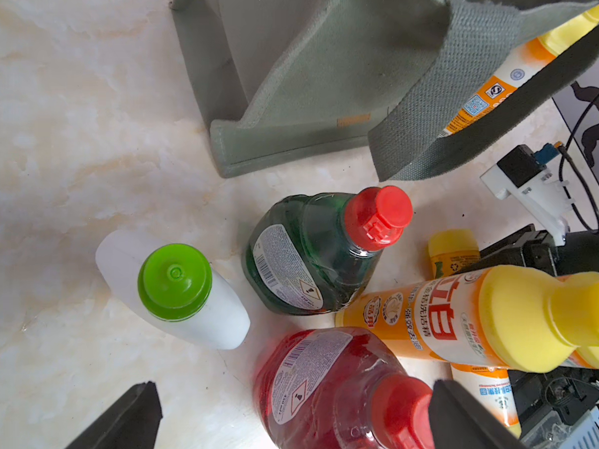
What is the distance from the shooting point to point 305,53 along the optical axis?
0.18m

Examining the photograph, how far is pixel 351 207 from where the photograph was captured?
17.3 centimetres

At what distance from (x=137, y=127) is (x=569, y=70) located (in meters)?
0.35

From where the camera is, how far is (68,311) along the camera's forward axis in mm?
271

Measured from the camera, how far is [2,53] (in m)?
0.30

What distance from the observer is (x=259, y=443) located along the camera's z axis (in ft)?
0.98

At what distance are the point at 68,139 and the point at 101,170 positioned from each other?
4.0 cm

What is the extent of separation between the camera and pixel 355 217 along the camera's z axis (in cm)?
16.8

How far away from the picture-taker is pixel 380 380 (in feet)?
0.53

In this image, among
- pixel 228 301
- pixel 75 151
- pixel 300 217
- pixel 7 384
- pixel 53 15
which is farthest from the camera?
pixel 53 15

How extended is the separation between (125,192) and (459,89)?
0.937ft

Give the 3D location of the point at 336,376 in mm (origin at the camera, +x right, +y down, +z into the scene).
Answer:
(20, 78, 185)

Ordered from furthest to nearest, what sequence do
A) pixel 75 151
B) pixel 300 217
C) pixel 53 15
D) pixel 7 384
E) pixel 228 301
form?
pixel 53 15 > pixel 75 151 > pixel 7 384 > pixel 300 217 > pixel 228 301

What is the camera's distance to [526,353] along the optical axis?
17.2 centimetres

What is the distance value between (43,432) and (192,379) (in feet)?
0.36

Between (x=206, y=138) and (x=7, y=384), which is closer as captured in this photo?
(x=7, y=384)

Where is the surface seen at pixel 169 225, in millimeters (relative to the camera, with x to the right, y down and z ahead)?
(-125, 1, 317)

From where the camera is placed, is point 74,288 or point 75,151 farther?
point 75,151

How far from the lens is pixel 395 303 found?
0.26 m

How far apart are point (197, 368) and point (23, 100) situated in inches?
10.99

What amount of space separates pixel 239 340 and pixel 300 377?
7.3cm

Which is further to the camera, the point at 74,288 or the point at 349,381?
the point at 74,288

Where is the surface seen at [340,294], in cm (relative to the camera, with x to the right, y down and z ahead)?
(2.6, 4.1, 21.4)
